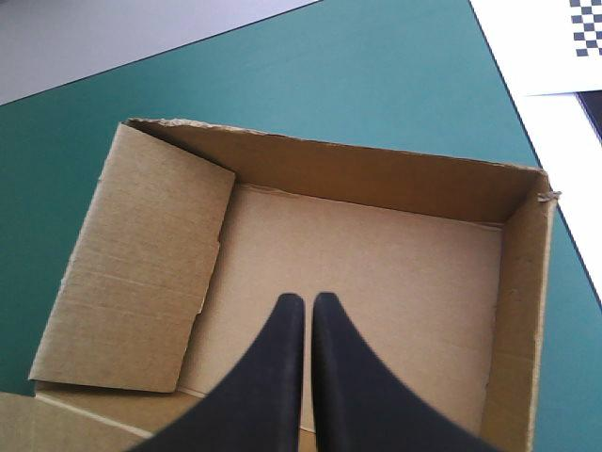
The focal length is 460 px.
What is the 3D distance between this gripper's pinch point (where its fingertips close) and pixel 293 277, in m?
0.230

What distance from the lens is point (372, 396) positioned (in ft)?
0.243

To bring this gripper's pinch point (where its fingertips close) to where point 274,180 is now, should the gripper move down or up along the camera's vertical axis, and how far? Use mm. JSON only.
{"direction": "up", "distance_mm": 50}

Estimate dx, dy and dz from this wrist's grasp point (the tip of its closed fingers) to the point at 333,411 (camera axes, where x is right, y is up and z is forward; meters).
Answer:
(0.004, 0.000, -0.051)

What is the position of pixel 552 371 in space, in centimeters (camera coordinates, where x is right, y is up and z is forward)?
(17.6, -11.7, 32.7)

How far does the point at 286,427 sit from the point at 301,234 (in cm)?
29.5

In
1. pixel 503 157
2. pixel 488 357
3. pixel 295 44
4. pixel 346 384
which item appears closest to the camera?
pixel 346 384

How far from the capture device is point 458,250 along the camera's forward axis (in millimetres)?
332

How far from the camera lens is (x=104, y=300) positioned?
287 millimetres

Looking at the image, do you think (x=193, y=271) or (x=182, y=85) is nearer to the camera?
(x=193, y=271)

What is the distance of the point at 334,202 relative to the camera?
36.3 centimetres

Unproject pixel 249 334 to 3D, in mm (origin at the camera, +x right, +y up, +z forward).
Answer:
(-38, -97, 347)

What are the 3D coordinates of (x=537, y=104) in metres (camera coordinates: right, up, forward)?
(0.195, 0.082, 0.387)

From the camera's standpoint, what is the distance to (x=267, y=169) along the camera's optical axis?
335 millimetres

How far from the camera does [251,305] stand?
1.156 feet

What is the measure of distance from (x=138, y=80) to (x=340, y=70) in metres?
0.209

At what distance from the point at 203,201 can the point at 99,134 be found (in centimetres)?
19.1

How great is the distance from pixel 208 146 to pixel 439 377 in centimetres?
21.8

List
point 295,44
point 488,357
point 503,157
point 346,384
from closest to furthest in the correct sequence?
point 346,384
point 488,357
point 503,157
point 295,44

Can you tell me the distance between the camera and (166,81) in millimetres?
472

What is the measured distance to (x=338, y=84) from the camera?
0.429m

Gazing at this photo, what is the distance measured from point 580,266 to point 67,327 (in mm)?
348

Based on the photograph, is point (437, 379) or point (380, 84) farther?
point (380, 84)

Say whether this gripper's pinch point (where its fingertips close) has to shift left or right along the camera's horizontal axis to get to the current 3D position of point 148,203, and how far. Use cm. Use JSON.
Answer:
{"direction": "left", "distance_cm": 10.2}

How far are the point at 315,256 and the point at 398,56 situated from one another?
0.204 m

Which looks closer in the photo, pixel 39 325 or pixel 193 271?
pixel 193 271

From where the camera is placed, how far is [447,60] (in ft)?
1.352
